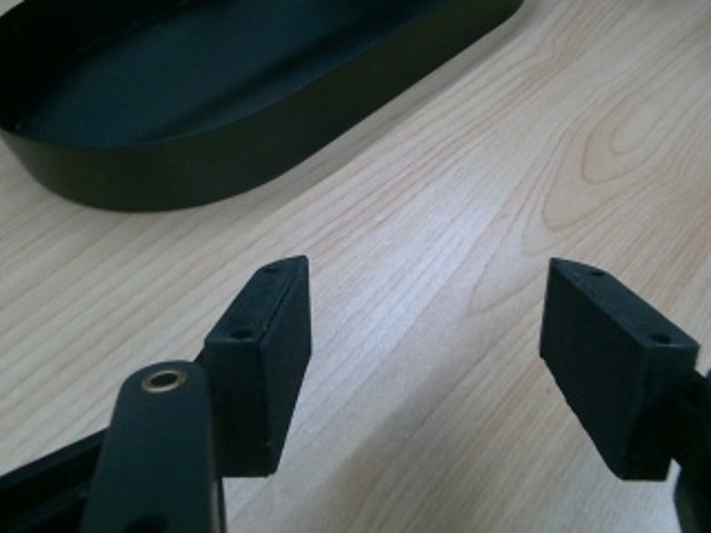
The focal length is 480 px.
**Question:** nearer the camera? point (x=94, y=176) or point (x=607, y=347)
**Answer:** point (x=607, y=347)

**Question:** Figure out whether point (x=345, y=198) or point (x=638, y=25) is nearer the camera.
**Answer:** point (x=345, y=198)

**Question:** Compute the depth of point (x=43, y=474) in camera coordinates. I need it in cm. Just the number.
**Answer:** 6.3

**Question:** Please report the distance between the lens and point (x=185, y=174). I need it in cm. Just the number.
**Answer:** 17.0

**Question:** Looking at this photo, what's the depth of point (x=356, y=254), in cm? Just the number.
**Answer:** 16.4

